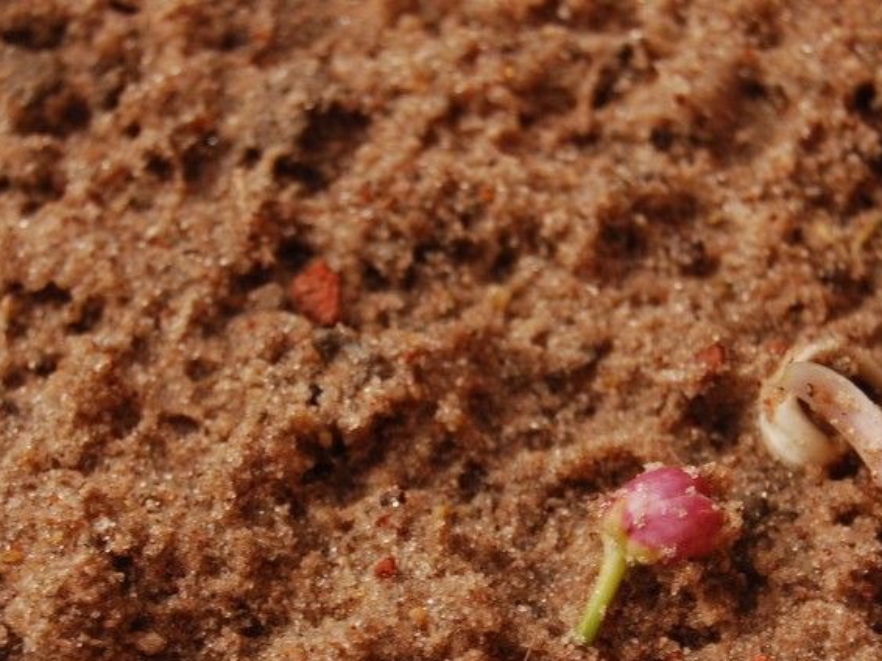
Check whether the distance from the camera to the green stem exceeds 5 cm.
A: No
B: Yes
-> B: Yes
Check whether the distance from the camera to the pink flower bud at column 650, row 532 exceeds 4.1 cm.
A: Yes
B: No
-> A: Yes
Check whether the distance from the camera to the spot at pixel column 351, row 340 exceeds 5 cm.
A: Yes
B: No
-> A: Yes
